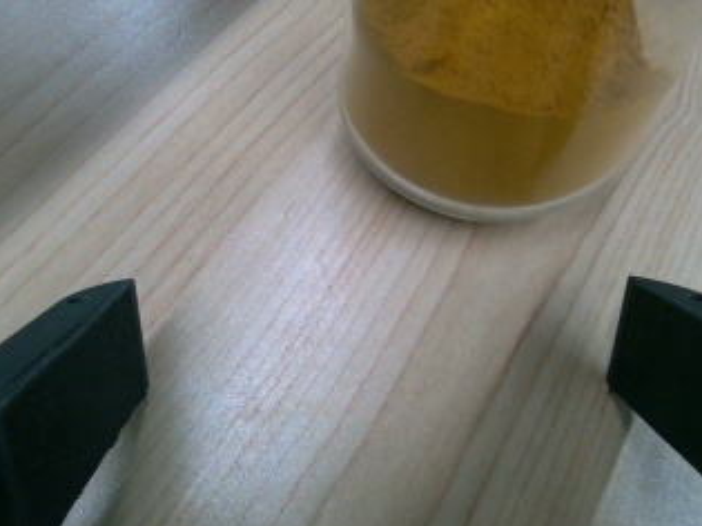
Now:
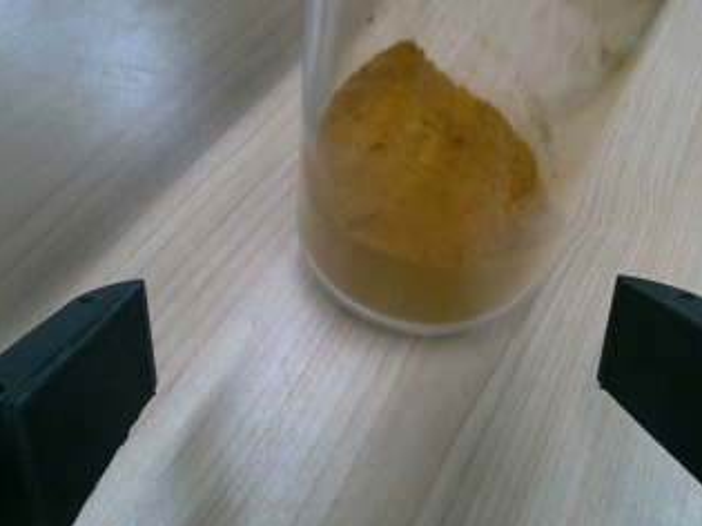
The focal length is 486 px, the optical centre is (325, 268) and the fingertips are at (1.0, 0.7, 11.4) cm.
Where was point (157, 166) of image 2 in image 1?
[171, 41]
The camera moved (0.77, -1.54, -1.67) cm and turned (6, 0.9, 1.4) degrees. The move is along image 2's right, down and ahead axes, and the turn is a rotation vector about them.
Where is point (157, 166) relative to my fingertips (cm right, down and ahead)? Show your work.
Match in image 1: (171, 41)
Lens distortion: small
Corrected for the turn = (171, 41) rotated by (-6, -0.9, -1.4) degrees = (164, 103)
Disparity in y = 103 - 166 = -63 px
Pixels from centre = 103 - 268 = -165 px
Depth = (focal length × move down - pixels from centre × move ahead) / disparity = (486 × (-1.54) - (-165) × (-1.67)) / (-63) = (-748.44 - 275.55) / (-63) = -1023.99 / (-63) = 16.3 cm
Right of the camera = (x - centre x) × depth / focal length = (157 - 325) × 16.3 / 486 = -5.6 cm
Down from the camera = (y - centre y) × depth / focal length = (166 - 268) × 16.3 / 486 = -3.4 cm
From the fingertips = (right, down, depth) - fingertips = (-5.6, -3.4, 16.3) - (1.0, 0.7, 11.4) = (-6.6, -4.1, 4.9) cm
Is that point where the fingertips would close? no
